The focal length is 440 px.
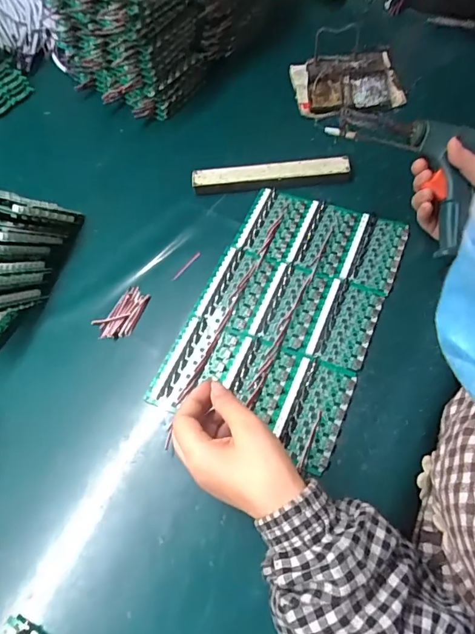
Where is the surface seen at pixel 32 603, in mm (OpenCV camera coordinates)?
(-173, 241, 368)

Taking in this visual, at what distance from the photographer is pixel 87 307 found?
0.49m

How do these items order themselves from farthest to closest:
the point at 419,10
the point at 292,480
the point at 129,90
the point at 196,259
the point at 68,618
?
the point at 419,10 > the point at 129,90 > the point at 196,259 > the point at 68,618 > the point at 292,480

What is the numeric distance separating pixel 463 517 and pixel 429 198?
304 millimetres

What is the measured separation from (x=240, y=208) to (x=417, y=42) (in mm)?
390

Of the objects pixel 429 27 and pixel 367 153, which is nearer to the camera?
pixel 367 153

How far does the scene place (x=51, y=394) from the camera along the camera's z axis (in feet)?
1.50

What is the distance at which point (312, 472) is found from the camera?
391 mm

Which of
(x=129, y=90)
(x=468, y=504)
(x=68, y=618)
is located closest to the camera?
(x=468, y=504)

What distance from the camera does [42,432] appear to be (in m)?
0.45

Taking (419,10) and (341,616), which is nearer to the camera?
(341,616)

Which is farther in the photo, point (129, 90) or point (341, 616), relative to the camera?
point (129, 90)

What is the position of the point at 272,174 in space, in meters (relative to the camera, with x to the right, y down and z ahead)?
(0.044, -0.181, 0.553)

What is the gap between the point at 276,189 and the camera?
549 mm

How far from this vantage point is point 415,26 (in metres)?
0.66

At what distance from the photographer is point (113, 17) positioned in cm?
53.6

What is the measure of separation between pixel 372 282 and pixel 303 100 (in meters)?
0.31

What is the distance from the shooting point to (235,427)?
0.34 meters

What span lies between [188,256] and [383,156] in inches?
11.04

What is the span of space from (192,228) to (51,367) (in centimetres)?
22.9

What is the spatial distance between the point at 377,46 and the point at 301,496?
65.0 cm

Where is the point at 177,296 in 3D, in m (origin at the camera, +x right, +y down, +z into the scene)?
(-0.069, -0.023, 0.498)

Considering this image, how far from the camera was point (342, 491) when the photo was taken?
1.271ft
